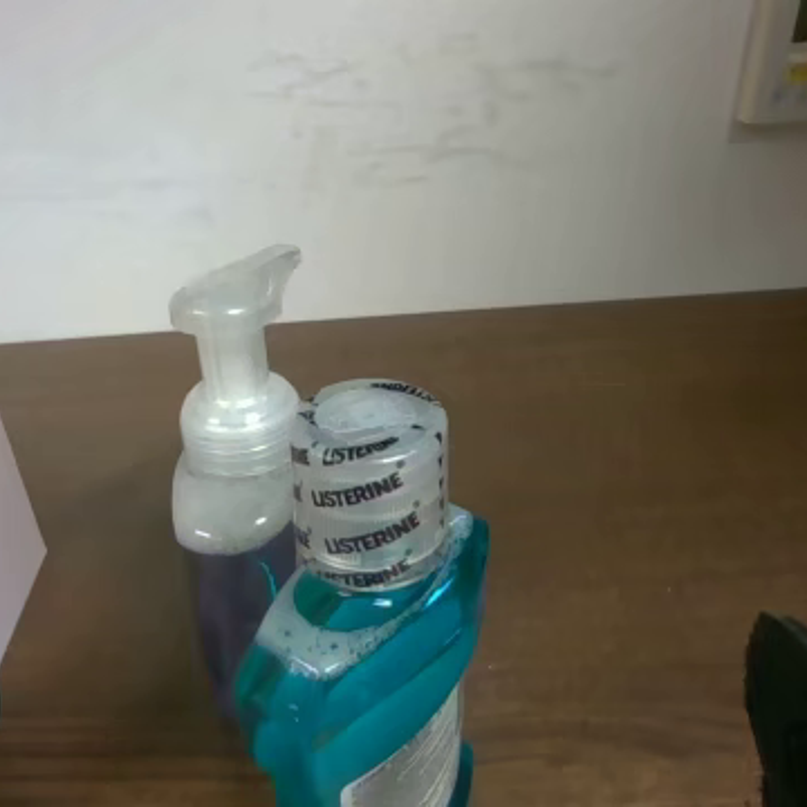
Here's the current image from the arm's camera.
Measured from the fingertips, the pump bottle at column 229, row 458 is 14.8 cm away.
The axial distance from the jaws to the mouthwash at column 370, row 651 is 3.9 cm.
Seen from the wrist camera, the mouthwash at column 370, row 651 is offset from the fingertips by 0.6 cm right.
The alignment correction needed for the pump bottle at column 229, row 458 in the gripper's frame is 3.7 cm left and 4.4 cm down.
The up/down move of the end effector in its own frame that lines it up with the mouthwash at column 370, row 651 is 3.4 cm down.
